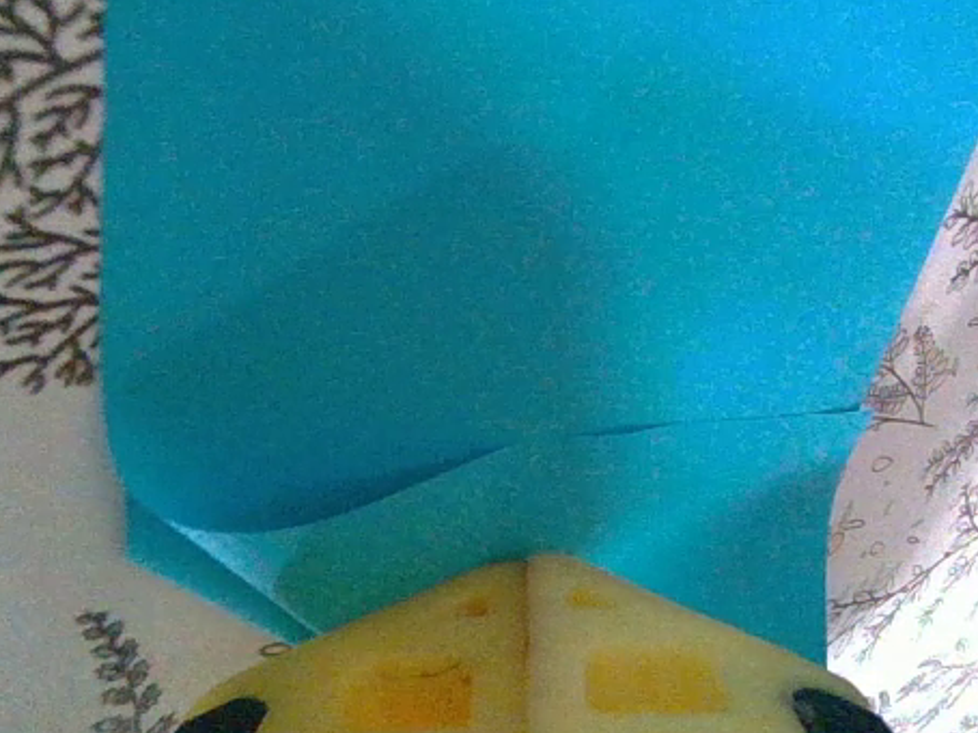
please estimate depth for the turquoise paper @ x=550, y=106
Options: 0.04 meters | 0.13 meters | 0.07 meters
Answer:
0.07 meters
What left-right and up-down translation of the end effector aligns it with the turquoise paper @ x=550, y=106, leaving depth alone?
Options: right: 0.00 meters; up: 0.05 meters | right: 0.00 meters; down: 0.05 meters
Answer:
right: 0.00 meters; up: 0.05 meters
